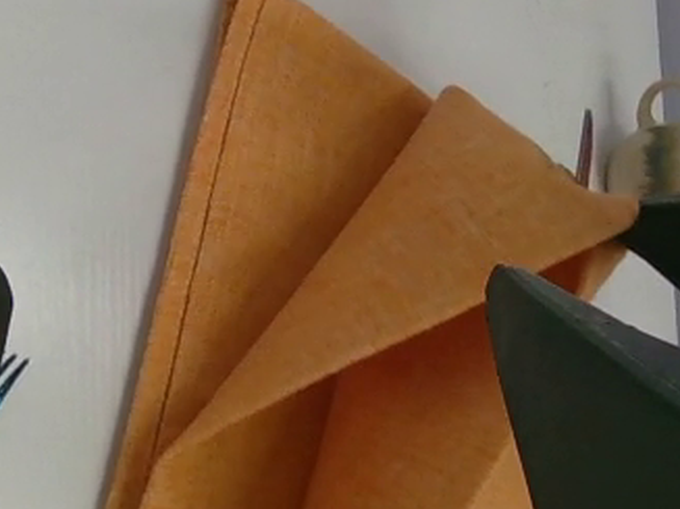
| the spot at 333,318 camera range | 0.349 metres |
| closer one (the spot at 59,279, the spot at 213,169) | the spot at 59,279 |
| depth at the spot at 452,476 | 0.347 metres |
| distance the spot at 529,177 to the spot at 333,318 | 0.114 metres |
